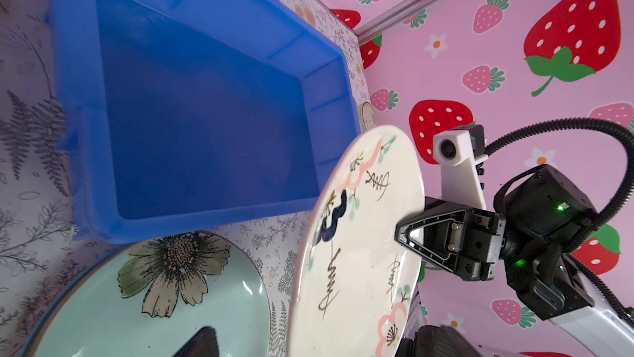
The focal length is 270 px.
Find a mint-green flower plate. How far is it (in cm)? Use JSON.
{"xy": [99, 346], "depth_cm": 20.0}
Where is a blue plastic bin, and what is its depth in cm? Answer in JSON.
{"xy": [204, 88], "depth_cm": 33.0}
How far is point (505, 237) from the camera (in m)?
0.322
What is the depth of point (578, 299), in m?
0.320
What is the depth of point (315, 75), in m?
0.489
